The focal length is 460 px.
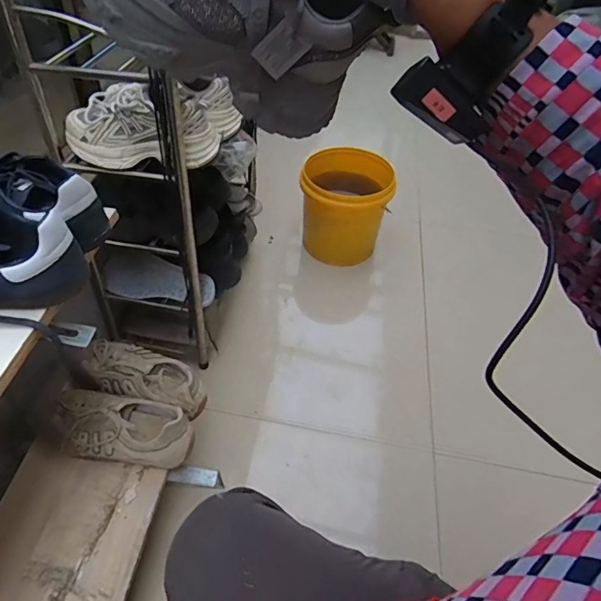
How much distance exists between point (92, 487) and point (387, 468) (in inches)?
22.41

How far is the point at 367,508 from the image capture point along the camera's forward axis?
3.107 feet

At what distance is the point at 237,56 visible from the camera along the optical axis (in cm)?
34.8

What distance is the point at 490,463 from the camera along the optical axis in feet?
3.269

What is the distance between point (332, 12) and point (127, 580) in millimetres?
761

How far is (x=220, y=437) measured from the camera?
38.67 inches

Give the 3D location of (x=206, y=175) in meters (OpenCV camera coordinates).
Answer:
(-0.182, -0.239, 0.861)

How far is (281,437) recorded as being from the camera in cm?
100.6

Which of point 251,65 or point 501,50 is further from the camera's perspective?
point 251,65

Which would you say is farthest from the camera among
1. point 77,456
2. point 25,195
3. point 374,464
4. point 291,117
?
point 374,464

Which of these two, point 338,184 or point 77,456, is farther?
point 338,184

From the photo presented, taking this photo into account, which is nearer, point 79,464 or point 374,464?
point 79,464

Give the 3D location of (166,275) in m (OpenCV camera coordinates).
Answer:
(-0.292, -0.056, 0.987)

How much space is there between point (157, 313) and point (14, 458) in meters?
0.459

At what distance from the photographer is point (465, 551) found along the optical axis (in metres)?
0.915

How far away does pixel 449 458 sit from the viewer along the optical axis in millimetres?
1012

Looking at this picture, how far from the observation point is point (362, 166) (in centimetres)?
131.2

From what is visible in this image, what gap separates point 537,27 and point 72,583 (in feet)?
2.725

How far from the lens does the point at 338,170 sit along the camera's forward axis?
4.396 ft

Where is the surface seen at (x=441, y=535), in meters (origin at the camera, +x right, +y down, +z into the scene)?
(0.259, 0.434, 0.932)

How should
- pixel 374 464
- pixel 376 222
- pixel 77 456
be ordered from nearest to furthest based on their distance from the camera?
pixel 77 456 → pixel 374 464 → pixel 376 222

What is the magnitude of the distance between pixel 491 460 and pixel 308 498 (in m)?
0.378

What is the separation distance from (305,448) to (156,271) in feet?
1.609
